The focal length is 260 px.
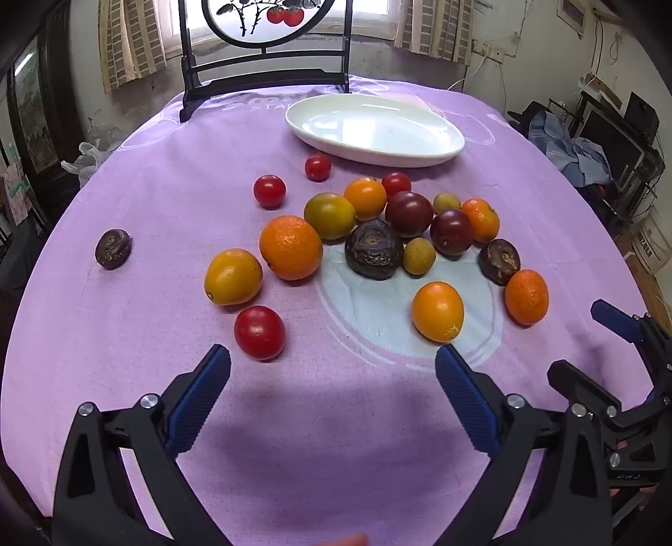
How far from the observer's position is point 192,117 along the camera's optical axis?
40.9 cm

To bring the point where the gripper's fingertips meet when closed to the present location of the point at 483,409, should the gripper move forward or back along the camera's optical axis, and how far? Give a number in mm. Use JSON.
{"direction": "back", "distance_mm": 66}

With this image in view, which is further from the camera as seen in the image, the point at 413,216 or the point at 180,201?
the point at 180,201

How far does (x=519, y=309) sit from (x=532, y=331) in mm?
33

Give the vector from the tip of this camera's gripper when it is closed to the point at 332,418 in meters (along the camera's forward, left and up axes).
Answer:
(0.003, 0.000, -0.047)

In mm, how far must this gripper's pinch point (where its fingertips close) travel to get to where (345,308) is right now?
47

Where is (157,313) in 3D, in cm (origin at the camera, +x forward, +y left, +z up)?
(16.5, 13.5, -2.9)

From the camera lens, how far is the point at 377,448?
0.403 ft

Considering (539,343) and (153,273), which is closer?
(539,343)

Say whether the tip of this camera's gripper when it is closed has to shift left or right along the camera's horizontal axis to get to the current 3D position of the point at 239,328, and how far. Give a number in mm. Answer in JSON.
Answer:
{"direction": "left", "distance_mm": 53}

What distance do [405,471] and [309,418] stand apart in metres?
0.07

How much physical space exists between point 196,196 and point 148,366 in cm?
18.2

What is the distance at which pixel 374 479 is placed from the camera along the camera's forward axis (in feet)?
0.37

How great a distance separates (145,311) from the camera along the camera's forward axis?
165 mm

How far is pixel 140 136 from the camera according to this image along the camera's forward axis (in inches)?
13.45

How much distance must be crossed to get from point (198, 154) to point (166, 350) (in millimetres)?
271

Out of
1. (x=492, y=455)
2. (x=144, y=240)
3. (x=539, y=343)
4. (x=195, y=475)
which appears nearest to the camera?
(x=492, y=455)

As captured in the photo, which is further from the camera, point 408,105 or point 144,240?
point 408,105

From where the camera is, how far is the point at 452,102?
474 millimetres

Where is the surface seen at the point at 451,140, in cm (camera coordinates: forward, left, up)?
(31.4, -17.6, 20.2)

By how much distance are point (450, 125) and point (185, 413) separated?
0.45 metres

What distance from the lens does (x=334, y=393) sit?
5.60 inches

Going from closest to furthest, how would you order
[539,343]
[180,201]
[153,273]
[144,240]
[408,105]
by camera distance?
[539,343] → [153,273] → [144,240] → [180,201] → [408,105]

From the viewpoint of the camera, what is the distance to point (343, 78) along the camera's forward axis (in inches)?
16.18

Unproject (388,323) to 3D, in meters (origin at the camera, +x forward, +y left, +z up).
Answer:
(0.170, -0.038, -0.032)

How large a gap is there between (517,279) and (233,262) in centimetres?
20.9

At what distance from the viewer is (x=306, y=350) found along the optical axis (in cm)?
15.8
